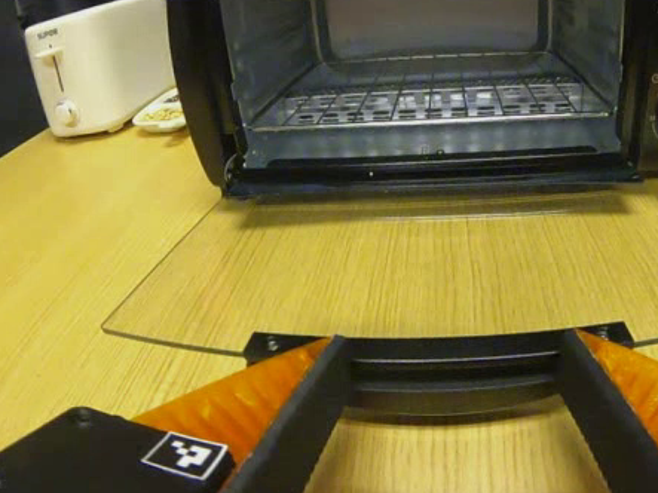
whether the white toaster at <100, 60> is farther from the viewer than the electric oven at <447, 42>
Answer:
Yes.
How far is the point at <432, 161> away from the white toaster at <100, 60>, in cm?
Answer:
About 39.7 cm.
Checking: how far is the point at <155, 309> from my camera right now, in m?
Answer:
About 0.239 m.
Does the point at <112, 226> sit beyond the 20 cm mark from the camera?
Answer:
Yes.
